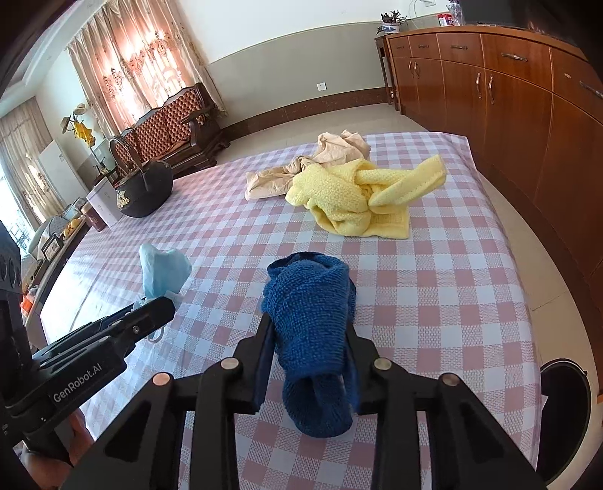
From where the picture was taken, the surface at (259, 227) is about 9.4 in away.
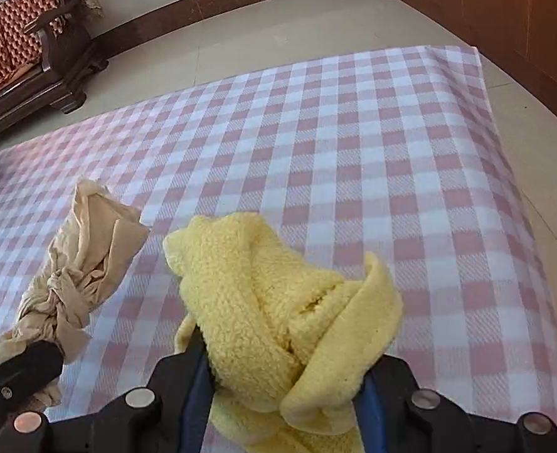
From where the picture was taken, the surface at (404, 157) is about 8.4 in away.
